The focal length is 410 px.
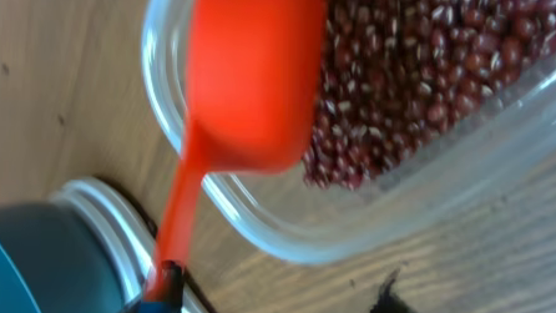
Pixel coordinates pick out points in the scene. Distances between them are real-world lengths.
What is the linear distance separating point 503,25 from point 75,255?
0.301 metres

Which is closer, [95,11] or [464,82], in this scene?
[464,82]

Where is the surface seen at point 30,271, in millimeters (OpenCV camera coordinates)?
(-166, 77, 267)

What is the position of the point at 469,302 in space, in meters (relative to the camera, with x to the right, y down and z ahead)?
(0.091, 0.069, 0.190)

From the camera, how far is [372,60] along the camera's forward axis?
153 millimetres

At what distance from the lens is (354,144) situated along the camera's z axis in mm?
162

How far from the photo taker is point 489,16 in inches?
4.83

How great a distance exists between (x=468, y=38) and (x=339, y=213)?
118 mm

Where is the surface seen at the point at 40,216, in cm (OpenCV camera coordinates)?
(-18.2, 4.6, 30.7)

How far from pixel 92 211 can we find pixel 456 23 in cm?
30.2

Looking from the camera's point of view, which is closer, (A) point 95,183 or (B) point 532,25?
(B) point 532,25

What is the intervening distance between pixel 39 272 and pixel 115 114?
0.425 ft

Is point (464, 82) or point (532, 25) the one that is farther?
point (464, 82)

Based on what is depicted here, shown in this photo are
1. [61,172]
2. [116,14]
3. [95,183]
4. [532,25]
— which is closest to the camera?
[532,25]

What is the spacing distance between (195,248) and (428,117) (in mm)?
225

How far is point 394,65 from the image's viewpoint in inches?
5.87

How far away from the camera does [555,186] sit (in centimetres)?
15.4

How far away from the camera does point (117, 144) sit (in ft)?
1.110

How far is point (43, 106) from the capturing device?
1.324 ft

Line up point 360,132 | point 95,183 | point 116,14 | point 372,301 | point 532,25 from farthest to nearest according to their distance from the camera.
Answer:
1. point 95,183
2. point 116,14
3. point 372,301
4. point 360,132
5. point 532,25

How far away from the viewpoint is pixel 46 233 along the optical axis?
11.58 inches

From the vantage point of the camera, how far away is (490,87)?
0.421ft

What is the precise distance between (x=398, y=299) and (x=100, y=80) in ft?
0.892
